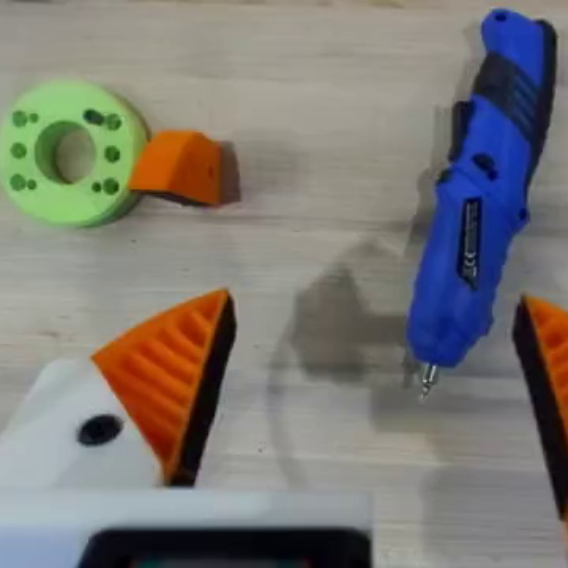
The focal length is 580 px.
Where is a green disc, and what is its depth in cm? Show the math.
Position in the image: (63, 108)
Endpoints: (57, 224), (80, 83)
Size in the image = √((80 - 57)² + (224 - 83)²) = 143 px
Real size ≈ 8.6 cm
Distance from the camera = focal length × real size / size in the image = 580 × 8.6 / 143 = 34.9 cm
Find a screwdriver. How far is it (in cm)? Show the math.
Position in the image: (502, 119)
Endpoints: (437, 198), (527, 217)
Size in the image = √((527 - 437)² + (217 - 198)²) = 92 px
Real size ≈ 5.3 cm
Distance from the camera = focal length × real size / size in the image = 580 × 5.3 / 92 = 33.4 cm
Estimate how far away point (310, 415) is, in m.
0.365
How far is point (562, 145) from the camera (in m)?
0.353
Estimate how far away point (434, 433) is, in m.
0.362
